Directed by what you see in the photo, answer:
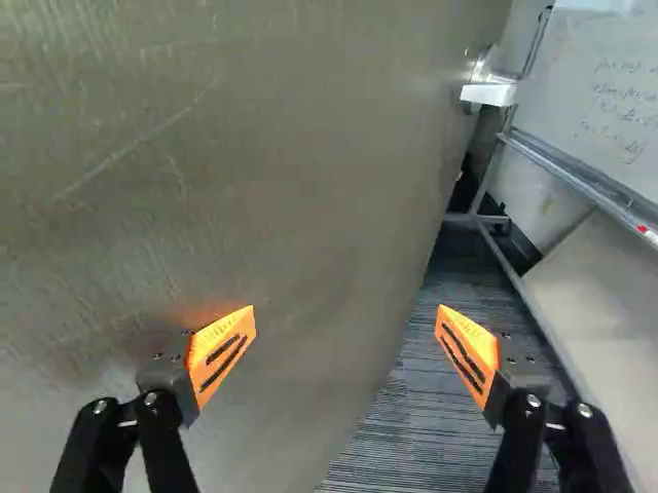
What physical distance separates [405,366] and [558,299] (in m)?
0.791

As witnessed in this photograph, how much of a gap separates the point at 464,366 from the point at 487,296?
55.48 inches

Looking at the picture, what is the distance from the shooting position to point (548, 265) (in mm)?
1221

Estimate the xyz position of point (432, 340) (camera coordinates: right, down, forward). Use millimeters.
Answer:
(432, 386, 1124)

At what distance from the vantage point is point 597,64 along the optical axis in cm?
85.6

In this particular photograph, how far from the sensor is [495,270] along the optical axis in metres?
1.483

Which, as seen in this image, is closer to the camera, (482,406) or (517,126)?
(482,406)

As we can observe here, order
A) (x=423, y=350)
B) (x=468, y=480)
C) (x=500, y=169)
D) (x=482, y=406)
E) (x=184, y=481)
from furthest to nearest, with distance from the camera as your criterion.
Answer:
(x=500, y=169)
(x=423, y=350)
(x=468, y=480)
(x=482, y=406)
(x=184, y=481)

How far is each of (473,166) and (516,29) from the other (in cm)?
107.4

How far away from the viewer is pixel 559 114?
1042 millimetres

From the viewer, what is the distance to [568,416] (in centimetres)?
9.8

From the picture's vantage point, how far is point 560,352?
3.342 feet

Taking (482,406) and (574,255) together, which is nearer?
(482,406)

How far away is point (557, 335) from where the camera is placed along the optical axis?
1086 millimetres

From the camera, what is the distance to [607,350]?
87.7cm

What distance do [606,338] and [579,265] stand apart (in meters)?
0.319

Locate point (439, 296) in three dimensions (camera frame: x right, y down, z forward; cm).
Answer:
(54.7, 21.5, 132.3)
